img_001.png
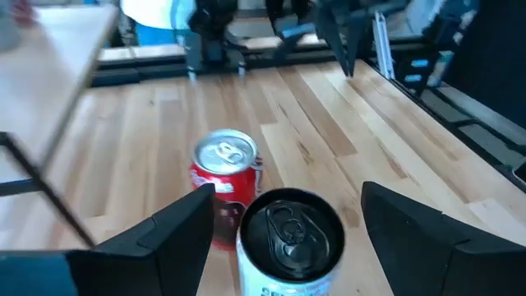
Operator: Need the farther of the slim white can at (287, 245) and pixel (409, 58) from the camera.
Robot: pixel (409, 58)
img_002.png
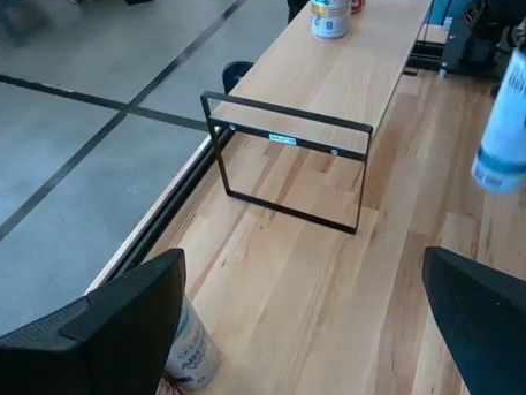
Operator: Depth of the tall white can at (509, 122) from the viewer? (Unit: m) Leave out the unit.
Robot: 0.345
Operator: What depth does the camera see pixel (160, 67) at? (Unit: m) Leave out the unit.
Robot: 2.562
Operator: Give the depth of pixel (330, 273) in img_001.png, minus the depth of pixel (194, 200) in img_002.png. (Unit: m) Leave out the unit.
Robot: -0.449
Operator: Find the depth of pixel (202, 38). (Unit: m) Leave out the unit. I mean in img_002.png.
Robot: 2.773
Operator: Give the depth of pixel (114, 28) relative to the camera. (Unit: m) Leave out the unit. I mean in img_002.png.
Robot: 3.031
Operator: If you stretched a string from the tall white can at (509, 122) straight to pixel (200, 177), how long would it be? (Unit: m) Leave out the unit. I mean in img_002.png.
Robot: 0.418
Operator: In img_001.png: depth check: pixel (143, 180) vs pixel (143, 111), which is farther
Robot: pixel (143, 111)
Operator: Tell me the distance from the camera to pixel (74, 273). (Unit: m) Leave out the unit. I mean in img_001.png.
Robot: 0.039
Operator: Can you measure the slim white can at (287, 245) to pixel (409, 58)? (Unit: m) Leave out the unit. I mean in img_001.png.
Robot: 0.734
